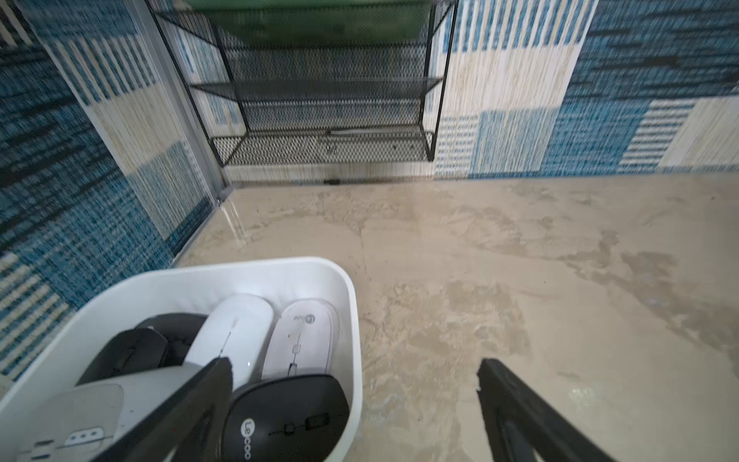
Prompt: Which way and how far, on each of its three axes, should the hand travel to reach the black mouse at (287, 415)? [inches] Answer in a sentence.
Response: The hand-frame displacement from the fingertips to the black mouse at (287, 415) is 2 inches to the left, 4 inches down and 2 inches forward.

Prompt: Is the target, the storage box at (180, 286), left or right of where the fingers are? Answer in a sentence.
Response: For alignment with the storage box at (180, 286), the direction of travel is left.

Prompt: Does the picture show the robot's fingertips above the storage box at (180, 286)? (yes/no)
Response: No.

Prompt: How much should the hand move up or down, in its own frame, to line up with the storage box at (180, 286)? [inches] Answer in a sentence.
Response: For the arm to point straight at the storage box at (180, 286), its up/down shift in the end effector's frame is 3 inches down.

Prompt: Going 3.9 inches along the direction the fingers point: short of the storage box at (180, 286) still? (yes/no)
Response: yes

